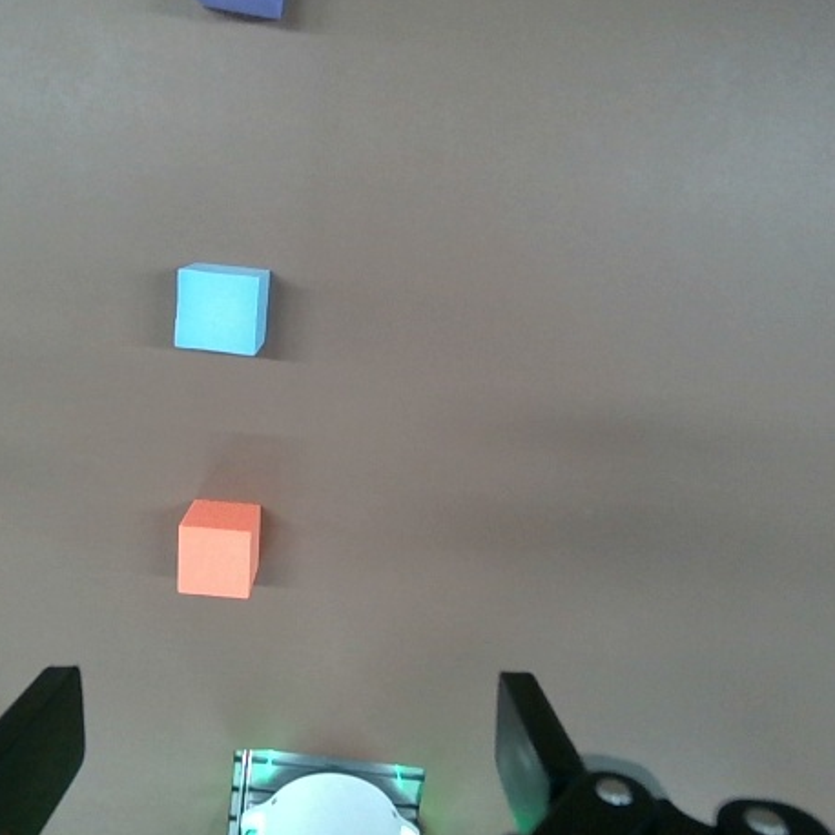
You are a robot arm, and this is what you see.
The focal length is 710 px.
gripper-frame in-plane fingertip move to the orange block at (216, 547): left by 0.091 meters, down by 0.086 meters
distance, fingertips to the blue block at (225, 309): 0.397 meters
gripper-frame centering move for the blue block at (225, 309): left by 0.074 meters, up by 0.106 meters
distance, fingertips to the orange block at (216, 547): 0.432 meters
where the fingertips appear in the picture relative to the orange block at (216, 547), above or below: below
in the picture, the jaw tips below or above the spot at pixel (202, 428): below
